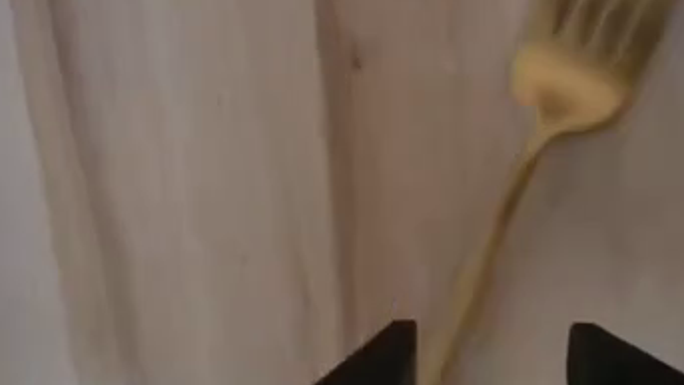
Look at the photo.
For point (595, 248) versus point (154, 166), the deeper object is point (154, 166).
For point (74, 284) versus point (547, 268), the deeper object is point (74, 284).
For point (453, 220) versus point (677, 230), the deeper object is point (453, 220).
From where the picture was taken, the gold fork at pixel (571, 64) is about 0.14m away.
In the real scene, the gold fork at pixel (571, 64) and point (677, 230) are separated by 0.04m, point to point.
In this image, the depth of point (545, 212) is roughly 0.15m.
